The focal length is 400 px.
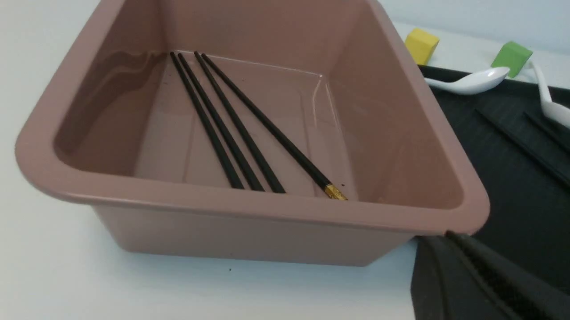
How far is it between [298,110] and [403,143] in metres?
0.128

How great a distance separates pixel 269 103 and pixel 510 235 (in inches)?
9.17

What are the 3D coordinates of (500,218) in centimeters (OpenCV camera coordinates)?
(17.8, 4.5, 33.6)

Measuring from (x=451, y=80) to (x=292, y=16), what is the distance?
22.2 centimetres

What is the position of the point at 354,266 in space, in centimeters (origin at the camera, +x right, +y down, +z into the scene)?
(4.5, 6.9, 27.0)

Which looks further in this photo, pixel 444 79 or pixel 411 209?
pixel 444 79

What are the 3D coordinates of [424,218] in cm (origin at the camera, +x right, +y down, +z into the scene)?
(6.7, 2.6, 19.5)

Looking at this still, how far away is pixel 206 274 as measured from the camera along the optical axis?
24.0 cm

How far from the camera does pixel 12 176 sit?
0.838ft

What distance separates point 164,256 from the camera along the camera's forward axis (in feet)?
0.793

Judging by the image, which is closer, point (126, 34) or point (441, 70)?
point (126, 34)

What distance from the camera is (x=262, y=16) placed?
1.264 feet

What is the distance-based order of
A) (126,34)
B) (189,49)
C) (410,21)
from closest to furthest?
(126,34)
(189,49)
(410,21)

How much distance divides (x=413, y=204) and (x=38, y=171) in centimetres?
20.2

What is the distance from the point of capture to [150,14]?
13.12 inches

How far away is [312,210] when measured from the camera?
181 millimetres

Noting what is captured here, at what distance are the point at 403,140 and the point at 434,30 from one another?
16.35 inches

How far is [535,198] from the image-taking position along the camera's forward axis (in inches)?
14.49

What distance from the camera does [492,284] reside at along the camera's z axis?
92mm

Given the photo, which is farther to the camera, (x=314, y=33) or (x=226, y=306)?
(x=314, y=33)

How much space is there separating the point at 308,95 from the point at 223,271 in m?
0.217

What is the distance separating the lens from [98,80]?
0.220 metres

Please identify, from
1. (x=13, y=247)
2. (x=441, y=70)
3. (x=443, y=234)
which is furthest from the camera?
(x=441, y=70)
